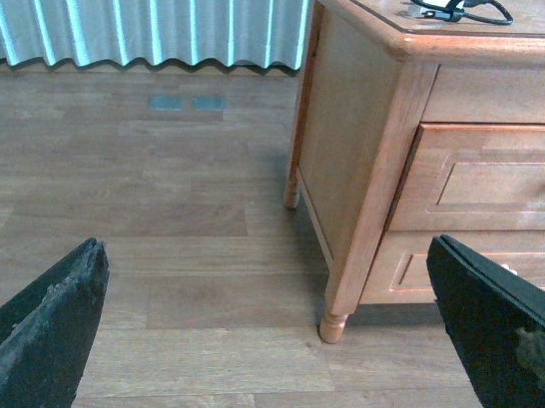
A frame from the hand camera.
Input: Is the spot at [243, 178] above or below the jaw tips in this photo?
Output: above
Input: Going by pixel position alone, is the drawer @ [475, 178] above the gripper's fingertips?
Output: yep
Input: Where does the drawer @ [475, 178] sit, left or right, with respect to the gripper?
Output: right
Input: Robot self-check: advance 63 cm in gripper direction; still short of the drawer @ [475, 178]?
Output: nope
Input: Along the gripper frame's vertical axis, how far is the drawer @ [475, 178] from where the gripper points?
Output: 15.9 cm down
